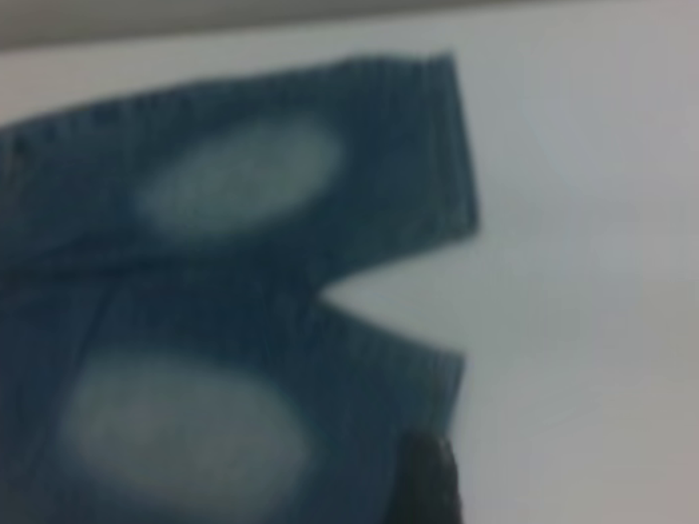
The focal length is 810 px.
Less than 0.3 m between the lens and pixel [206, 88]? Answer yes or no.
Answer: No
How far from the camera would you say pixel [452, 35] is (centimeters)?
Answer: ~68.1 cm
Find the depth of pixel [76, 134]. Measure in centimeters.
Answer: ~70.8 cm
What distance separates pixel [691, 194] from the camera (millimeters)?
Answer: ~543 mm
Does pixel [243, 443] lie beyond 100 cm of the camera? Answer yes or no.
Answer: No
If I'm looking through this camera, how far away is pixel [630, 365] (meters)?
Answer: ~0.487 m
